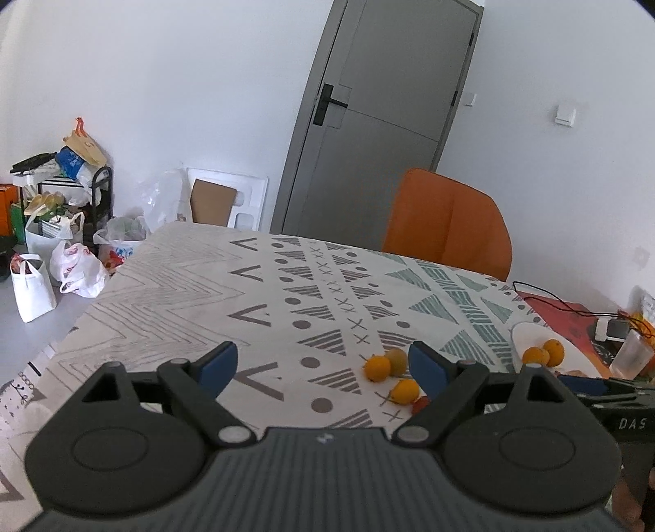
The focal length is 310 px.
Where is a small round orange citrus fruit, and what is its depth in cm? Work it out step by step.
Position in the image: (378, 366)
Edge pixels: (377, 355), (377, 382)
Span in the image = 382 − 355 = 27 px
Actual span ≈ 2.5 cm
Distance = focal length × actual span ÷ span in the image = 310 × 2.5 ÷ 27 = 28.7 cm
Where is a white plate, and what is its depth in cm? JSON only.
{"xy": [526, 335], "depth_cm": 37.5}
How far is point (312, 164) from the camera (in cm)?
159.8
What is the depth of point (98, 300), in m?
0.25
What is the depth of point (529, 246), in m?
1.03
